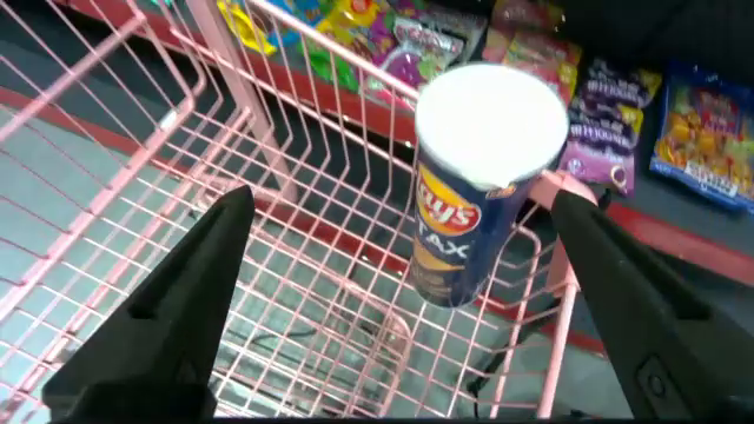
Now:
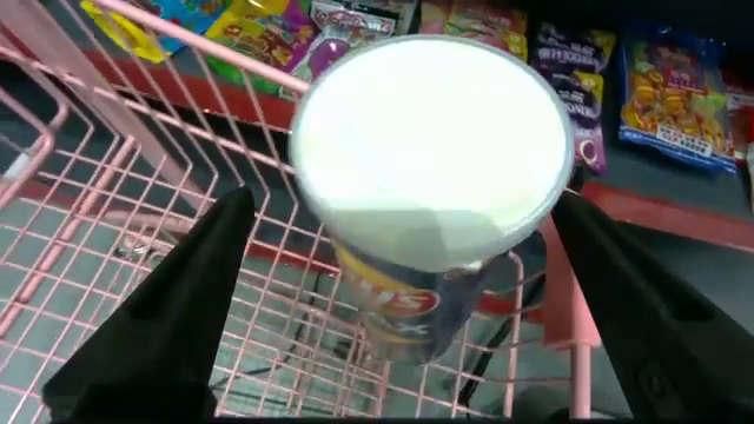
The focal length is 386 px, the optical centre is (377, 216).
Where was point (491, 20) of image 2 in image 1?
[548, 51]
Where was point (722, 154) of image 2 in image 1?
[746, 196]
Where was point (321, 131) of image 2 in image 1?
[437, 112]
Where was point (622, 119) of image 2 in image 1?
[655, 152]
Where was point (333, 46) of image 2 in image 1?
[408, 58]
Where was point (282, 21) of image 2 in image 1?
[367, 32]
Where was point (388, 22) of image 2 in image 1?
[457, 44]
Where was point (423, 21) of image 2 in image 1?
[487, 46]
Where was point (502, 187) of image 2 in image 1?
[532, 153]
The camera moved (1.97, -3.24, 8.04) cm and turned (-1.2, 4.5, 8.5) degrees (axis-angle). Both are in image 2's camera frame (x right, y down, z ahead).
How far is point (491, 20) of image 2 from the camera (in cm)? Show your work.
In image 1: (548, 51)
Lens distortion: small
Without the rotation = (548, 51) rotated by (1.2, -4.5, -8.5) degrees = (488, 25)
Disparity in y = 25 − 20 = 5 px, too small to triangulate
Depth ≈ 54.5 cm
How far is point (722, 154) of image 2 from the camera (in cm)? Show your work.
In image 1: (746, 196)
Lens distortion: small
Without the rotation = (746, 196) rotated by (1.2, -4.5, -8.5) degrees = (686, 141)
Disparity in x = 686 − 722 = -36 px
Pixels from centre = 686 − 377 = 309 px
Depth = (focal length × move right − pixels from centre × move ahead) / disparity = (386 × 1.97 − 309 × 8.04) / (-36) = (760.42 − 2484.36) / (-36) = -1723.94 / (-36) = 47.9 cm
